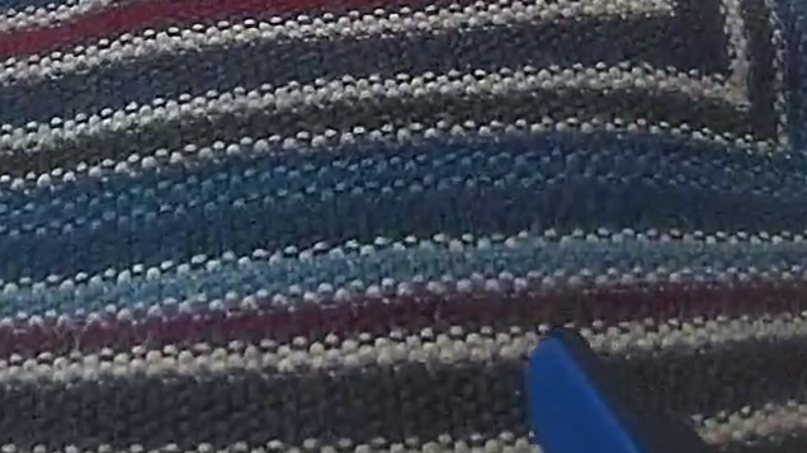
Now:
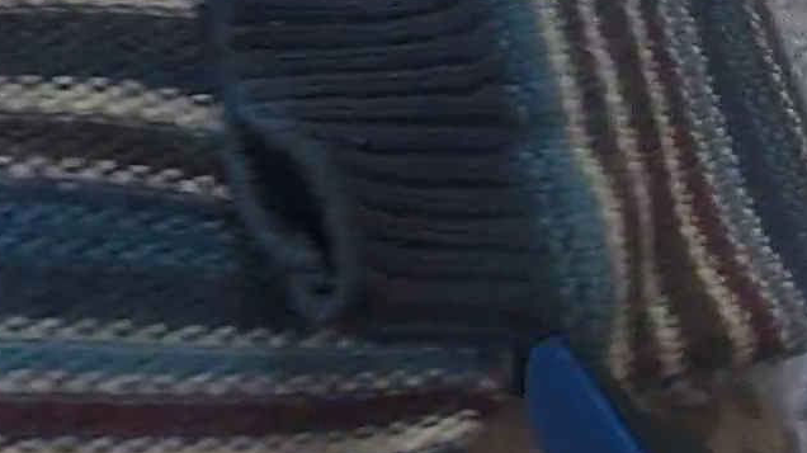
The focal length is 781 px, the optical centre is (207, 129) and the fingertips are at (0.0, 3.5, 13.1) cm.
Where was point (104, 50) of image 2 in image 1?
[623, 43]
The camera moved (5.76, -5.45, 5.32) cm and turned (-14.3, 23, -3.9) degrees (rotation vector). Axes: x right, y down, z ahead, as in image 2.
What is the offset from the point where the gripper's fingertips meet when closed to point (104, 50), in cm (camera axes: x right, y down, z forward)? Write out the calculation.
Same point in image 1: (623, 43)
Lens distortion: too large to triangulate
Estimated depth ≈ 16.2 cm
Right of the camera = (x - centre x) * depth / focal length = (104 - 207) * 16.2 / 781 = -2.1 cm
Down from the camera = (y - centre y) * depth / focal length = (50 - 129) * 16.2 / 781 = -1.6 cm
Offset = (right, down, depth) - fingertips = (-2.1, -1.6, 16.2) - (0.0, 3.5, 13.1) = (-2.1, -5.1, 3.1) cm
If I closed now, would that point be between the fingertips? no
